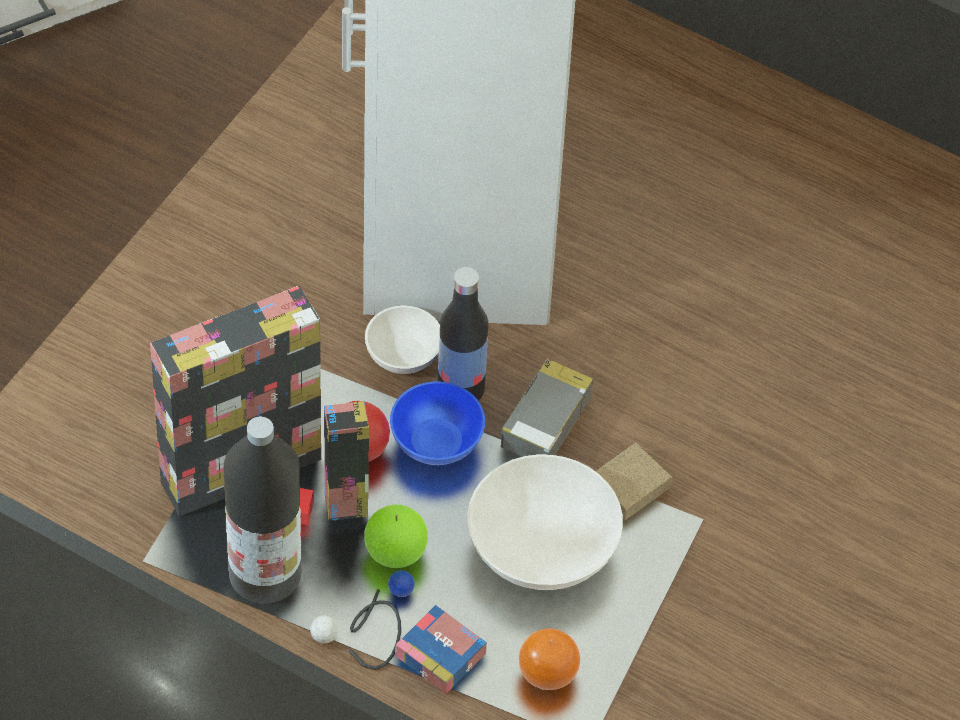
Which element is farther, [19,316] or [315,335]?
[19,316]

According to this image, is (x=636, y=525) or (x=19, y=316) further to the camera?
(x=19, y=316)

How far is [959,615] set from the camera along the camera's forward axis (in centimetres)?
423.8

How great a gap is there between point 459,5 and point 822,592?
0.861 metres

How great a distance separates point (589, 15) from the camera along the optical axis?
15.696ft

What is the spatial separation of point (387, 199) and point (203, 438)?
376 millimetres

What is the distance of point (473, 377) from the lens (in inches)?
171.26

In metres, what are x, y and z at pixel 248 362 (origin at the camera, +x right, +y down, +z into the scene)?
(-0.272, 0.003, 4.096)

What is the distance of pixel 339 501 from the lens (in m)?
4.254

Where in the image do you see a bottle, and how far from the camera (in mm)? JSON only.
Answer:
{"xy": [263, 514], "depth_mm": 4055}

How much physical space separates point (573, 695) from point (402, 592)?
0.796 ft

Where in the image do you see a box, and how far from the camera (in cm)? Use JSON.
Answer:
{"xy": [346, 460], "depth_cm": 418.4}

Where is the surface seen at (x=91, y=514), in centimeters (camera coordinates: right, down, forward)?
(-47.7, 19.0, 428.3)

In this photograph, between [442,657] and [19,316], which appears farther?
[19,316]

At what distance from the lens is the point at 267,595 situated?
4.200m

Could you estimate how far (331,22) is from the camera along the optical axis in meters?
4.762

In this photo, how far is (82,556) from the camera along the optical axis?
364.0 cm

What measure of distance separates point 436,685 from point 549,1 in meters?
0.826

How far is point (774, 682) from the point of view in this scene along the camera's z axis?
4.175m
